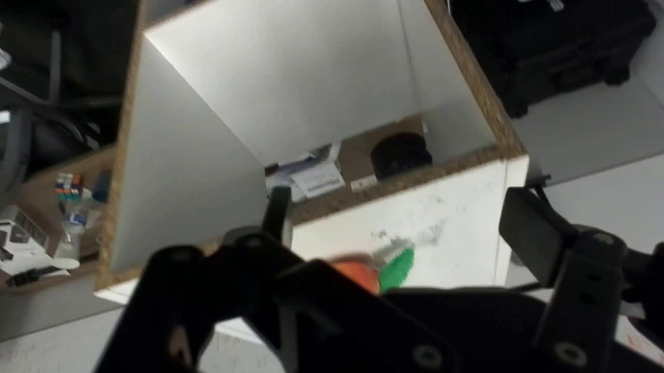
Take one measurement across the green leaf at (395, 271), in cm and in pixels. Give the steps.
Physical size ≈ 3.9 cm
Edges: (379, 287), (413, 256)
Size in the image = √((413 - 379)² + (287 - 256)²) = 46 px
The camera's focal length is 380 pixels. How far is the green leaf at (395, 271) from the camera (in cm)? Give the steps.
Distance from the camera = focal length × physical size / size in the image = 380 × 3.9 / 46 = 32.2 cm
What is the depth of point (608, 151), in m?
1.215
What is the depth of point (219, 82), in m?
0.487
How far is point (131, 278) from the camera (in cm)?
27.2
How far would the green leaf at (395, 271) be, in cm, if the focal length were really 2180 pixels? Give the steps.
Distance from the camera = focal length × physical size / size in the image = 2180 × 3.9 / 46 = 184.8 cm
